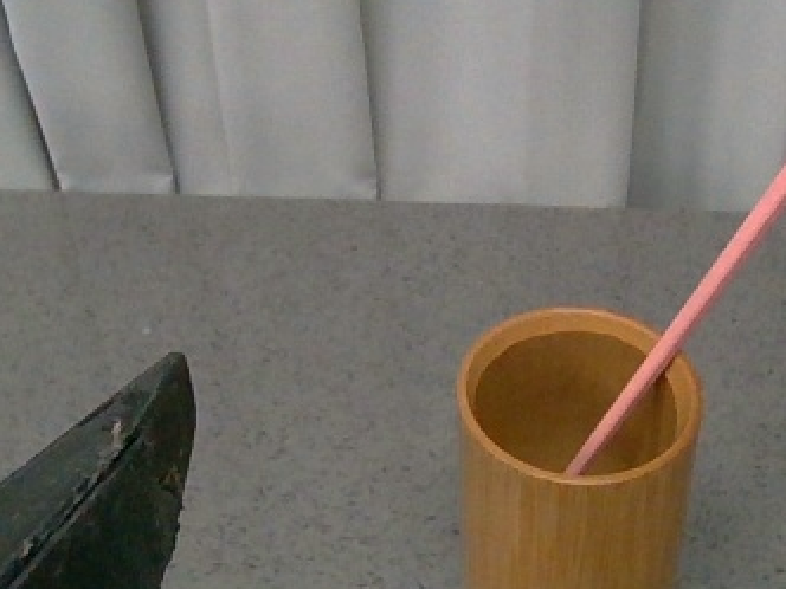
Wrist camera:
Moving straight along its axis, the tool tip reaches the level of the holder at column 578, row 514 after 11.8 centimeters.
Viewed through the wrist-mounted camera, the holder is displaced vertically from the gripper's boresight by 16.4 centimeters down.
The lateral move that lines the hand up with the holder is 2.0 centimeters to the right.
